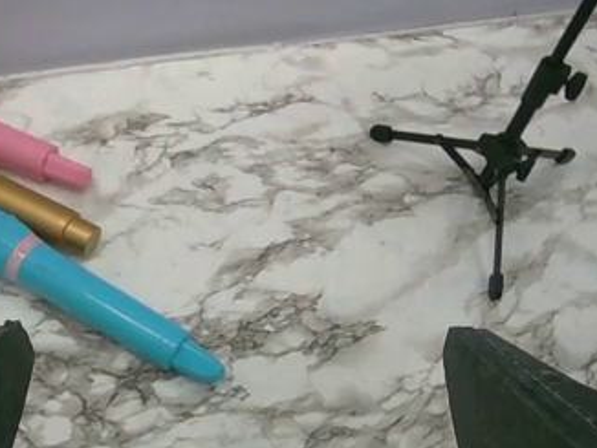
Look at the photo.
1. The point at (317, 103) is how far from the camera? Roughly is fine. Use a full sentence.
The camera is separated from the point at (317, 103) by 70 centimeters.
2. The point at (15, 425) is how far from the camera? Roughly is fine. Use a full sentence.
The camera is separated from the point at (15, 425) by 14 centimeters.
3. The point at (579, 330) is how far from the camera? Roughly is fine. Use a full sentence.
The camera is separated from the point at (579, 330) by 59 centimeters.
4. The point at (174, 359) is how far from the camera? Roughly is fine. Use a full sentence.
The camera is separated from the point at (174, 359) by 50 centimeters.
5. The point at (423, 225) is how far from the camera? Roughly is fine. Use a full sentence.
The camera is separated from the point at (423, 225) by 63 centimeters.
6. The point at (533, 139) is how far from the camera? Roughly is fine. Use a full sentence.
The camera is separated from the point at (533, 139) by 72 centimeters.
7. What's the range from the camera to the point at (579, 390)? Roughly is fine. Use a full sentence.
The z-distance from the camera to the point at (579, 390) is 11 centimeters.
8. How far is the point at (579, 330) away from the point at (15, 425)? Roughly is fine. Use a full sentence.
distance from the point at (579, 330) to the point at (15, 425) is roughly 54 centimeters
